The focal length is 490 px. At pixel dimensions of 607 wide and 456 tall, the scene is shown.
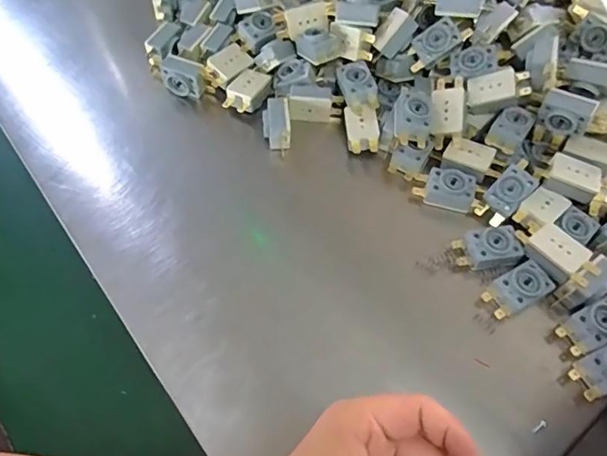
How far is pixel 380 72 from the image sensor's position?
1.442 ft

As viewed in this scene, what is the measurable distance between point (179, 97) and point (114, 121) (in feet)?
0.207

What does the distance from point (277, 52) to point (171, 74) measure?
3.87 inches

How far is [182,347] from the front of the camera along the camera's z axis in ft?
1.111

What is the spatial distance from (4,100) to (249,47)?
9.06 inches

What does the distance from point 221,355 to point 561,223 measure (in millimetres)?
276

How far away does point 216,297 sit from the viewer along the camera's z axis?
35.6cm

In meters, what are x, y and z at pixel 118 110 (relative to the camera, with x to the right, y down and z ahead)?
(-0.175, -0.110, 0.456)

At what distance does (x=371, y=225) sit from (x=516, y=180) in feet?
0.393

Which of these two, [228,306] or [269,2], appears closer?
[228,306]

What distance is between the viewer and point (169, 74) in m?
0.441

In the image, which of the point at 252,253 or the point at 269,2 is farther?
the point at 269,2

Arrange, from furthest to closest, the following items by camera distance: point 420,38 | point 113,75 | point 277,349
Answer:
point 113,75 → point 420,38 → point 277,349

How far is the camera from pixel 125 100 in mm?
464

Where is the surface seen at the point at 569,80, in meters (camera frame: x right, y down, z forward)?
(0.224, -0.124, 0.408)

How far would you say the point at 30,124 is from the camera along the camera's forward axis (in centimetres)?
43.0

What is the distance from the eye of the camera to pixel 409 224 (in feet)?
1.310

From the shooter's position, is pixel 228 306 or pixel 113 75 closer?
pixel 228 306

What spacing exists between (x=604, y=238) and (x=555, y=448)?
6.22 inches

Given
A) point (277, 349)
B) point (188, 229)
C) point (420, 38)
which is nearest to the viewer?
point (277, 349)

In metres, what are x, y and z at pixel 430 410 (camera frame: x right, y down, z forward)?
(0.062, 0.089, 0.239)

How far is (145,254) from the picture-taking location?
14.70 inches

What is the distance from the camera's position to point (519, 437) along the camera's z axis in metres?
0.317
